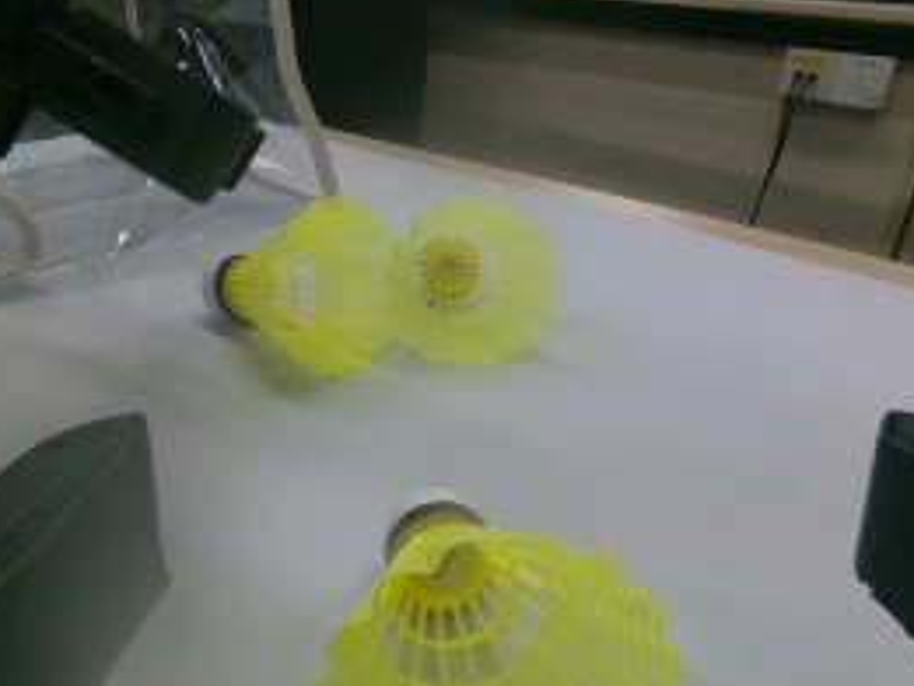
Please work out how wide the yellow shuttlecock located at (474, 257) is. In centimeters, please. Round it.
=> 6 cm.
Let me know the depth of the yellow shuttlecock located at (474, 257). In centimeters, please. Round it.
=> 29 cm.
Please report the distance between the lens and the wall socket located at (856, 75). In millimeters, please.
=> 1222 mm.
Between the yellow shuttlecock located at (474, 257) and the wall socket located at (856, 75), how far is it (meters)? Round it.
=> 1.23 m.
